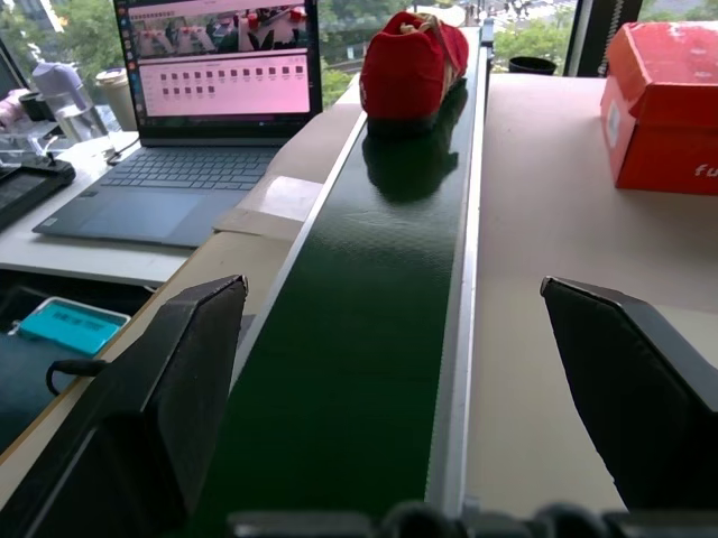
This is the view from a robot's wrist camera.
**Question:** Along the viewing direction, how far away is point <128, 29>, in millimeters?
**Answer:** 675

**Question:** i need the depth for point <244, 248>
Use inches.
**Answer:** 13.4

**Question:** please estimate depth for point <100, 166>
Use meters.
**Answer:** 0.713

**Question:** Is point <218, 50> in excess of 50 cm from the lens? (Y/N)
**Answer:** Y

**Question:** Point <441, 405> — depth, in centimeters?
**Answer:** 13.7

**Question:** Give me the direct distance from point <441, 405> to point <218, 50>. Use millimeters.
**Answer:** 672

